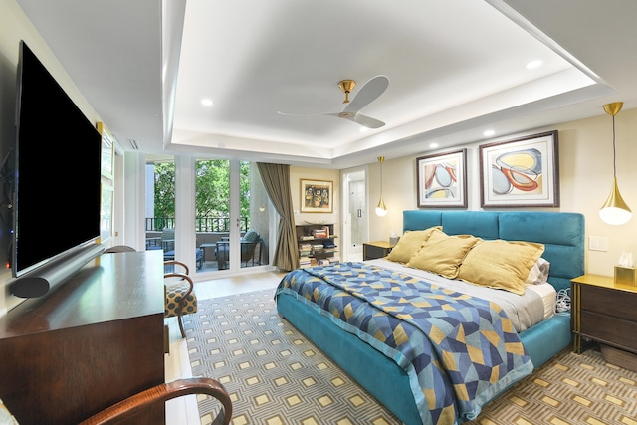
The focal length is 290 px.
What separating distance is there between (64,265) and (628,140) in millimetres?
4125

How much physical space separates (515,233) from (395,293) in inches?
70.3

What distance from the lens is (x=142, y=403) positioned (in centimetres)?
88

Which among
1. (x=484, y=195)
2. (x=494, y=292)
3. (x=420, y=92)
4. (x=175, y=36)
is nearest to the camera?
(x=175, y=36)

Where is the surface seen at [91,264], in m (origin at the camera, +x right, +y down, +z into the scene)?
(-1.50, 0.34, 1.88)

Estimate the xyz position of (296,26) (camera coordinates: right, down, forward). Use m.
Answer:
(-0.15, -1.22, 1.87)

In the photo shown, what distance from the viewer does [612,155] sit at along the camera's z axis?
2592mm

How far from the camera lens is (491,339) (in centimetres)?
188

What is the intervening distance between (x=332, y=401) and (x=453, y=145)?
3.43 meters

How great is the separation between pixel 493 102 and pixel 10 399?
387 cm

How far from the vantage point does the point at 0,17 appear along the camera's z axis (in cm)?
107

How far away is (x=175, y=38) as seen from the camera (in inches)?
67.3

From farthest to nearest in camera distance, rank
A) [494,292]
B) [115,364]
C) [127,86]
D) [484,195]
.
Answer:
1. [484,195]
2. [494,292]
3. [127,86]
4. [115,364]

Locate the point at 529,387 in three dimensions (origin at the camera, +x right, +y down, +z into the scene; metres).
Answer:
(1.52, 1.26, 2.05)

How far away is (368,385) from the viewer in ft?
6.36

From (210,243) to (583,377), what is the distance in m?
5.09

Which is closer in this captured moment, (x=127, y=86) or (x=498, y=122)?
(x=127, y=86)

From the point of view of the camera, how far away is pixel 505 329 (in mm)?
1991

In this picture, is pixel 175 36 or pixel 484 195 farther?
pixel 484 195

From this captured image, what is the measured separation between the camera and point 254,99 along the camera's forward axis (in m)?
3.08

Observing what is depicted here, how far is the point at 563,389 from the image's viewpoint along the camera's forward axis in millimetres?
2025

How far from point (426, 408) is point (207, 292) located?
366 centimetres

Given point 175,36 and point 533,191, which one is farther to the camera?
point 533,191
